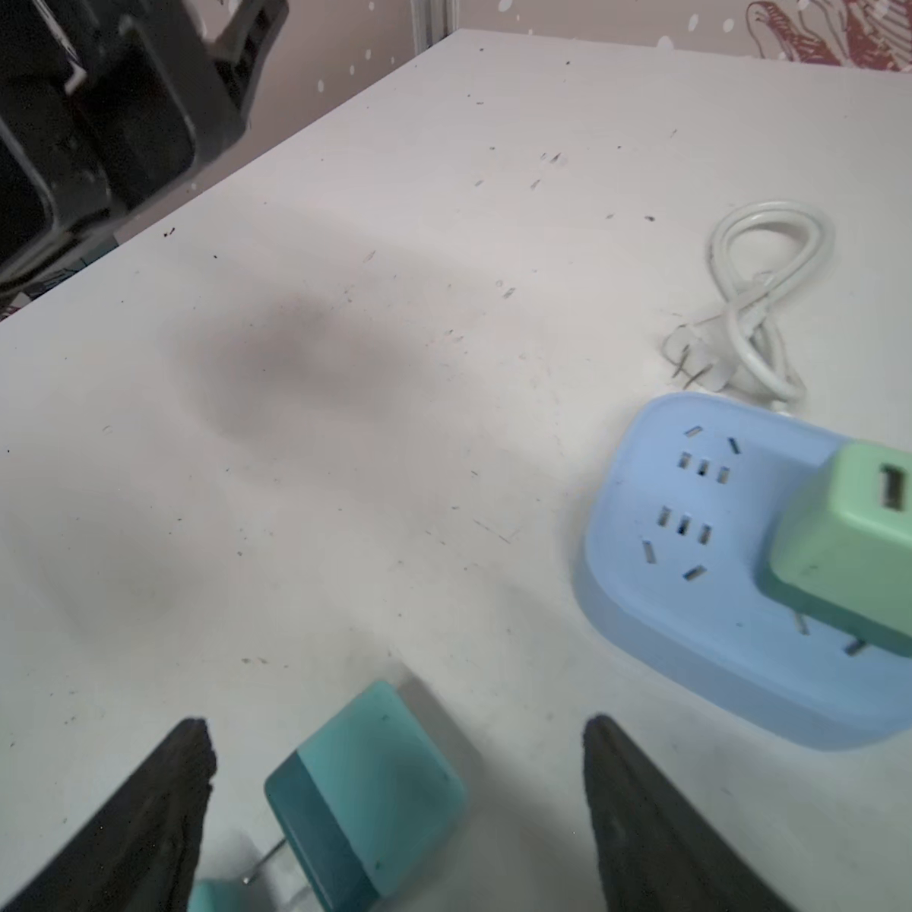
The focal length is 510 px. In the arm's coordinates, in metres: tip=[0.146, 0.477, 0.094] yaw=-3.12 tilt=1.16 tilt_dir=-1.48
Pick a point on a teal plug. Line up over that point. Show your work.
Teal plug: pixel (363, 796)
Where the gripper would land: (425, 790)
Gap right in the image ≈ -0.017 m
Gap up in the image ≈ -0.002 m
Image right, in the arm's axes = (cos(yaw), sin(yaw)) = (cos(-3.12), sin(-3.12)) = (-1.000, -0.022)
Image up, in the arm's axes = (-sin(yaw), cos(yaw)) = (0.022, -1.000)
Move = gap right × image right + gap up × image up = -0.017 × (-1.000, -0.022) + (-0.002) × (0.022, -1.000) = (0.017, 0.002) m
New position = tip + move = (0.146, 0.477) + (0.017, 0.002) = (0.163, 0.479) m
Length of the move = √(0.017² + 0.002²) = 0.017 m
Lined up to begin with (within 0.02 m)? 0.017 < 0.02, so yes
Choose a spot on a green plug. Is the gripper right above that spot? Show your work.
Green plug: pixel (908, 544)
Where the gripper would land: (425, 790)
Gap right in the image ≈ 0.115 m
Gap up in the image ≈ 0.035 m
Image right, in the arm's axes = (cos(yaw), sin(yaw)) = (cos(-3.12), sin(-3.12)) = (-1.000, -0.022)
Image up, in the arm's axes = (-sin(yaw), cos(yaw)) = (0.022, -1.000)
Move = gap right × image right + gap up × image up = 0.115 × (-1.000, -0.022) + 0.035 × (0.022, -1.000) = (-0.114, -0.038) m
New position = tip + move = (0.146, 0.477) + (-0.114, -0.038) = (0.032, 0.439) m
Length of the move = √((-0.114)² + (-0.038)²) = 0.120 m
Lined up (within 0.02 m)? 0.120 ≥ 0.02, so no
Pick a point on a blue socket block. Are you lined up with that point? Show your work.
Blue socket block: pixel (688, 553)
Where the gripper would land: (425, 790)
Gap right in the image ≈ 0.086 m
Gap up in the image ≈ 0.057 m
Image right, in the arm's axes = (cos(yaw), sin(yaw)) = (cos(-3.12), sin(-3.12)) = (-1.000, -0.022)
Image up, in the arm's axes = (-sin(yaw), cos(yaw)) = (0.022, -1.000)
Move = gap right × image right + gap up × image up = 0.086 × (-1.000, -0.022) + 0.057 × (0.022, -1.000) = (-0.085, -0.059) m
New position = tip + move = (0.146, 0.477) + (-0.085, -0.059) = (0.061, 0.418) m
Length of the move = √((-0.085)² + (-0.059)²) = 0.103 m
Lined up (within 0.02 m)? 0.103 ≥ 0.02, so no
